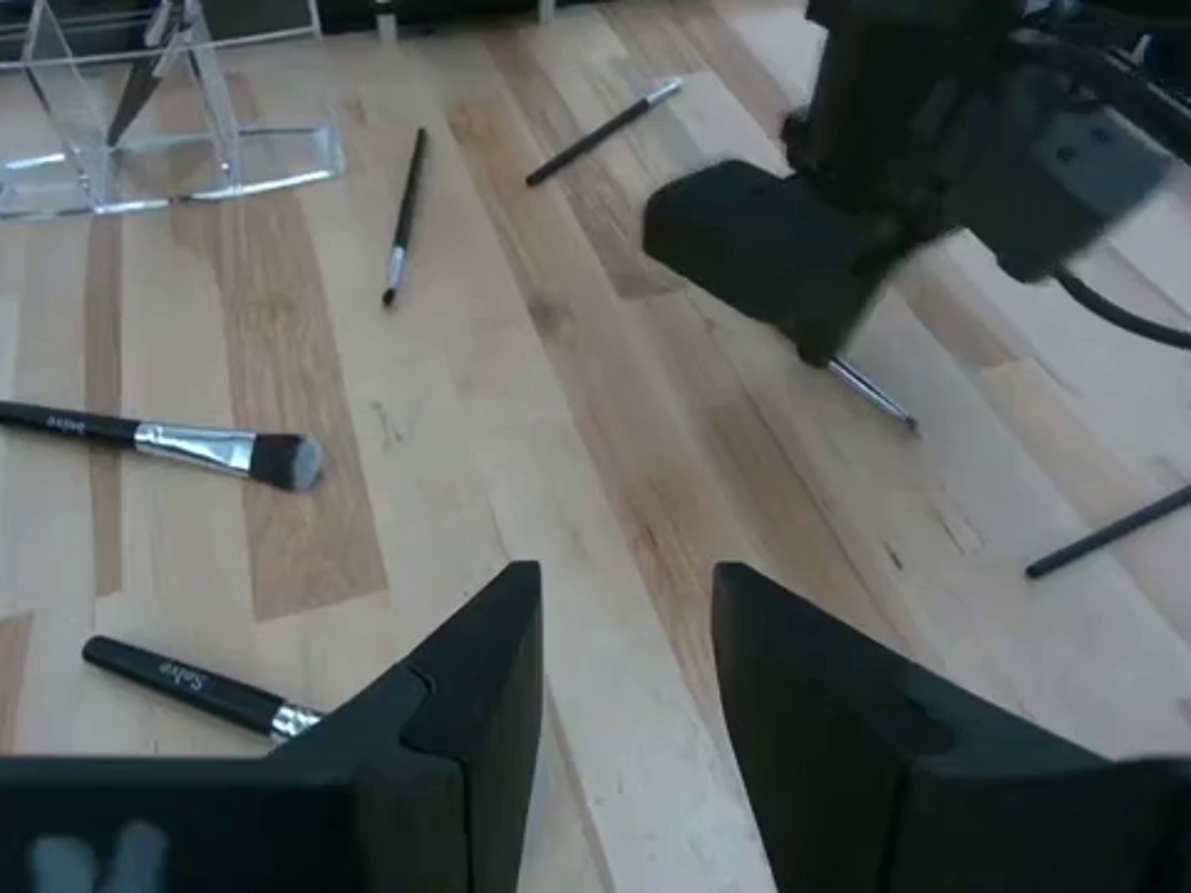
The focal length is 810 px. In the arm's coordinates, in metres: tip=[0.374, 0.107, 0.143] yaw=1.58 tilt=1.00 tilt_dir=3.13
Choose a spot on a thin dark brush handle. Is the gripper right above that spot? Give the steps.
Thin dark brush handle: at (65, 422)
Spot straight below the gripper: (565, 835)
Offset right in the picture: about -0.195 m
Offset up in the picture: about 0.143 m
Picture right, in the arm's axes = (cos(yaw), sin(yaw)) = (cos(1.58), sin(1.58)) = (-0.009, 1.000)
Picture up, in the arm's axes = (-sin(yaw), cos(yaw)) = (-1.000, -0.009)
Move = offset right * picture right + offset up * picture up = -0.195 * (-0.009, 1.000) + 0.143 * (-1.000, -0.009) = (-0.141, -0.196) m
New position = tip + move = (0.374, 0.107) + (-0.141, -0.196) = (0.233, -0.089) m
Length of the move = sqrt((-0.141)^2 + (-0.196)^2) = 0.241 m
Lined up (within 0.02 m)? 0.241 >= 0.02, so no
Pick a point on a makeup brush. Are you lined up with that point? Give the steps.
Makeup brush: at (276, 460)
Spot straight below the gripper: (565, 835)
Offset right in the picture: about -0.108 m
Offset up in the picture: about 0.126 m
Picture right, in the arm's axes = (cos(yaw), sin(yaw)) = (cos(1.58), sin(1.58)) = (-0.009, 1.000)
Picture up, in the arm's axes = (-sin(yaw), cos(yaw)) = (-1.000, -0.009)
Move = offset right * picture right + offset up * picture up = -0.108 * (-0.009, 1.000) + 0.126 * (-1.000, -0.009) = (-0.125, -0.109) m
New position = tip + move = (0.374, 0.107) + (-0.125, -0.109) = (0.249, -0.002) m
Length of the move = sqrt((-0.125)^2 + (-0.109)^2) = 0.166 m
Lined up (within 0.02 m)? 0.166 >= 0.02, so no
